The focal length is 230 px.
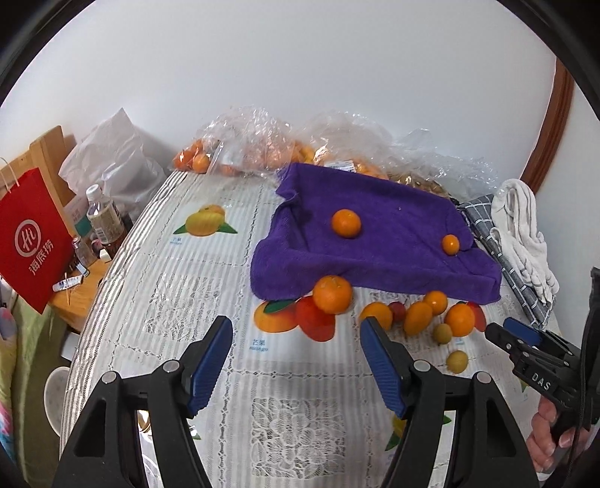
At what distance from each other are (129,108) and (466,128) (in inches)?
32.60

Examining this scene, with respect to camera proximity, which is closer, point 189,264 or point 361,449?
point 361,449

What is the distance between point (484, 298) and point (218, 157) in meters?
0.488

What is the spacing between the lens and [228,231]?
0.957 ft

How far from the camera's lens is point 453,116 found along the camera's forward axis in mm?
367

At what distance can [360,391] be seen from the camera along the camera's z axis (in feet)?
0.603

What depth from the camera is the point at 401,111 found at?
0.385 m

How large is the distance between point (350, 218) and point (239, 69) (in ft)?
1.245

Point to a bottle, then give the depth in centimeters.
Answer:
[105, 218], 30.0 centimeters

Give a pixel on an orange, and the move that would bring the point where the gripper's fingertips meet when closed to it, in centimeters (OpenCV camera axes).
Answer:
(333,295), offset (3.5, -0.1, 8.9)

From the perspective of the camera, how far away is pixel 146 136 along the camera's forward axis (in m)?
0.426

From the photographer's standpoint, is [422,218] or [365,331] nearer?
[365,331]

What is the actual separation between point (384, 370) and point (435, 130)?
0.558 meters

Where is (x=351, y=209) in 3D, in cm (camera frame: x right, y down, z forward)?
(8.7, -8.1, 35.2)

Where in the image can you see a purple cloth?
[375, 259]

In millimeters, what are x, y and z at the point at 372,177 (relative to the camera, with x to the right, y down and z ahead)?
(134, -147, 374)

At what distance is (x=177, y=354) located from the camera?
0.181m

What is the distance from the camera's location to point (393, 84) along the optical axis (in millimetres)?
342

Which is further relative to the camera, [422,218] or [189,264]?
[422,218]

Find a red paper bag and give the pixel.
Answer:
[30, 240]

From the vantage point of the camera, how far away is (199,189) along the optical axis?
339 millimetres
